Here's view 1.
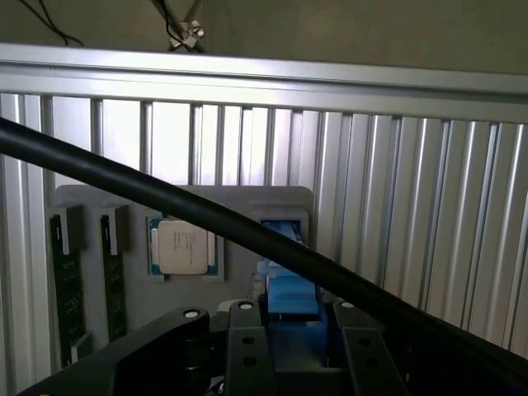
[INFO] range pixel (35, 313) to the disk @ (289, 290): 10.5 in
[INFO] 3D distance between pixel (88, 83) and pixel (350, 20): 40.4 in
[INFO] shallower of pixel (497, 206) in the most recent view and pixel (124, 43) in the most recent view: Pixel (497, 206) in the most recent view
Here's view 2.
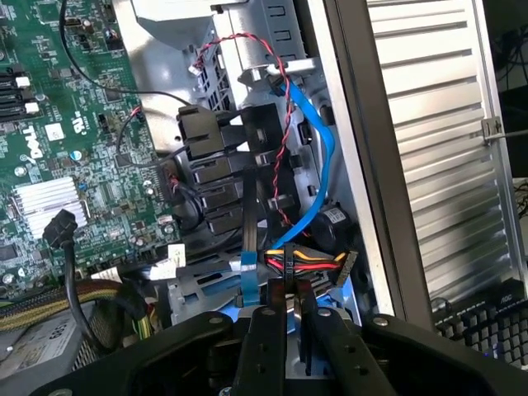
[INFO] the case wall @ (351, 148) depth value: 8.0 in
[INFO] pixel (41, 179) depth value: 10.8 in
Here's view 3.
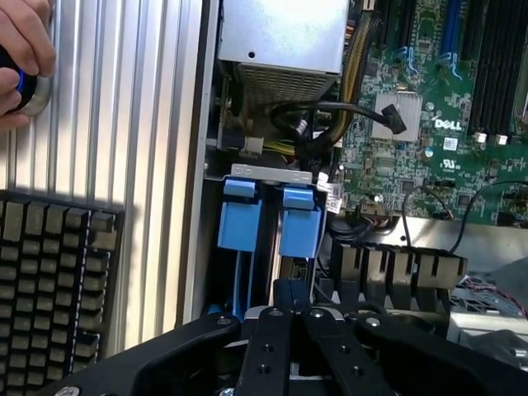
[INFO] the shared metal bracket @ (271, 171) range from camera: 7.0 in
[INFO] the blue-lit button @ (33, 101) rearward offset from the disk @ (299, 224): 5.0 in
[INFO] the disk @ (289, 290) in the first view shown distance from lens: 4.5 in
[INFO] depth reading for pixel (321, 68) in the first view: 10.0 in
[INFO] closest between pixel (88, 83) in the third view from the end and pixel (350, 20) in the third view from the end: Pixel (88, 83) in the third view from the end
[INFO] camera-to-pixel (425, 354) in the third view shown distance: 3.4 in
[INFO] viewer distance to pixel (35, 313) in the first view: 10.8 in
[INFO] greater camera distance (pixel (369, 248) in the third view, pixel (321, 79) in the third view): Pixel (369, 248) in the third view
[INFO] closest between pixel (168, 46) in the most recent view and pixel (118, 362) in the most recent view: Pixel (118, 362) in the most recent view
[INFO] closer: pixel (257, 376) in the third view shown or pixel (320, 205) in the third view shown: Pixel (257, 376) in the third view shown
